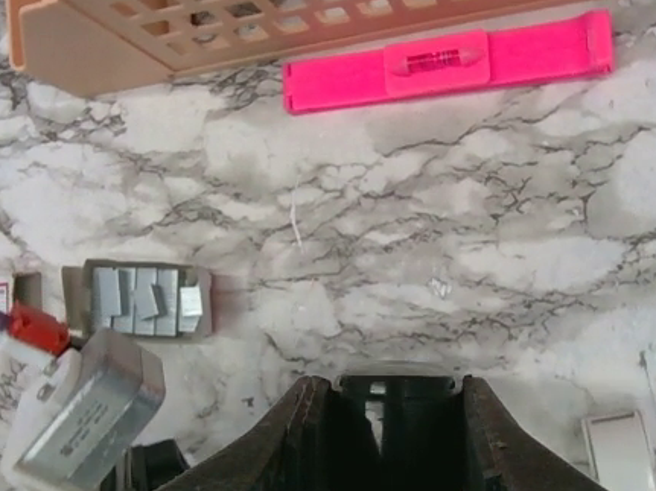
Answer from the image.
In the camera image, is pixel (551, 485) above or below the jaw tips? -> Pixel (551, 485) appears below the jaw tips in the camera image.
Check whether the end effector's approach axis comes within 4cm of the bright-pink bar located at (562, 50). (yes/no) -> no
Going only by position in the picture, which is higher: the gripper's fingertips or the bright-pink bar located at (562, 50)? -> In the picture, the bright-pink bar located at (562, 50) appears higher than the gripper's fingertips.
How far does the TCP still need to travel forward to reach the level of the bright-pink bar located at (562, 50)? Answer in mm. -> 197mm or so.
